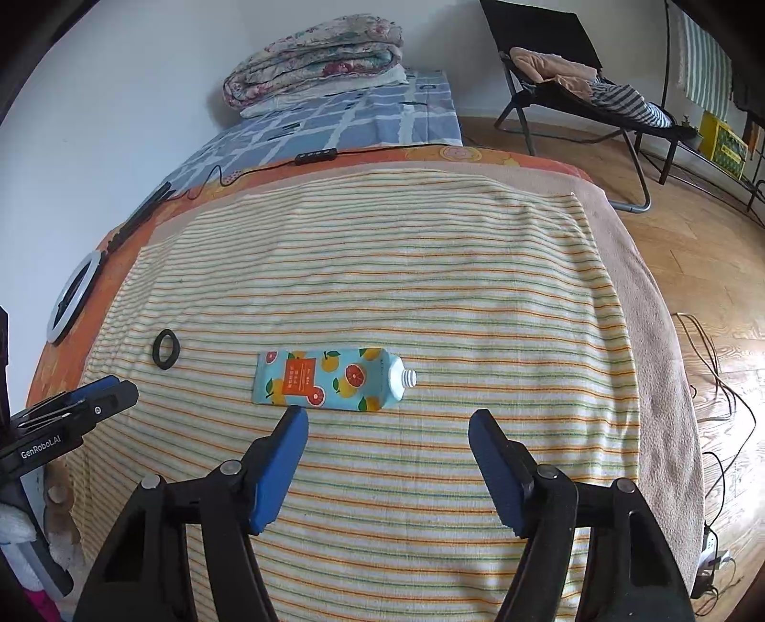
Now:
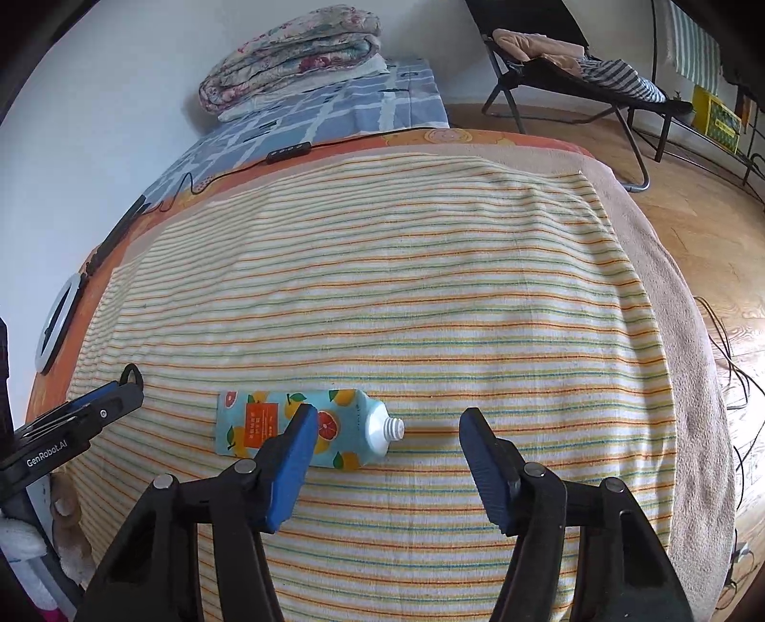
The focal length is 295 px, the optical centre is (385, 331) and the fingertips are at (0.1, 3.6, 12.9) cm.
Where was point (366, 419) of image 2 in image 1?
[388, 369]
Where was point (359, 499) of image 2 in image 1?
[377, 436]
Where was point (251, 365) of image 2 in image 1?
[291, 331]
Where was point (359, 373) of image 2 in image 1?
[382, 339]
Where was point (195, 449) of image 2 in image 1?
[232, 400]
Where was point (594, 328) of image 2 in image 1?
[568, 319]
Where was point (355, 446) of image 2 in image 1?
[378, 391]
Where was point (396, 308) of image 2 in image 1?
[412, 293]
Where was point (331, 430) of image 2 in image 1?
[359, 379]
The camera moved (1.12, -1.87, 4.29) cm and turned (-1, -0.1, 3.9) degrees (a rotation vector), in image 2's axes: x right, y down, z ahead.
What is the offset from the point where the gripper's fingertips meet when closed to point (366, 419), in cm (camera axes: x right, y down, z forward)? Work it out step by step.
Match in image 1: (388, 369)
Lens distortion: small
Corrected for the turn = (388, 369) rotated by (1, 0.1, -3.9) degrees = (391, 363)
Disparity in y = 363 - 419 = -56 px
Pixels from centre = 363 - 331 = 32 px
Depth = (focal length * move down - pixels from centre * move ahead) / disparity = (295 * (-1.87) - 32 * 4.29) / (-56) = (-551.65 - 137.28) / (-56) = -688.93 / (-56) = 12.3 cm
Right of the camera = (x - centre x) * depth / focal length = (366 - 385) * 12.3 / 295 = -0.8 cm
Down from the camera = (y - centre y) * depth / focal length = (419 - 331) * 12.3 / 295 = 3.7 cm
Offset = (right, down, depth) - fingertips = (-0.8, 3.7, 12.3) - (0.1, 3.6, 12.9) = (-0.9, 0.1, -0.6) cm
Between the fingers? yes
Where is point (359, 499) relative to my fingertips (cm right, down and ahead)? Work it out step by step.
Match in image 1: (377, 436)
Lens distortion: too large to triangulate
Depth by eye ~ 11.6 cm
Right of the camera ~ -1.1 cm
Down from the camera ~ 7.5 cm
Offset = (right, down, depth) - fingertips = (-1.1, 7.5, 11.6) - (0.1, 3.6, 12.9) = (-1.2, 3.9, -1.3) cm
Between the fingers? no
